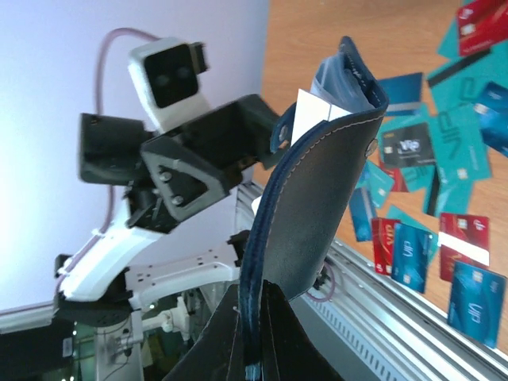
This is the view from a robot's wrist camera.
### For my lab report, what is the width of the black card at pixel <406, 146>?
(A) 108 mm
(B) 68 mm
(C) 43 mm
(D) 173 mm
B

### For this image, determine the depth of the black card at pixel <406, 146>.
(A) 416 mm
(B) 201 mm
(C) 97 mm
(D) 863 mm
A

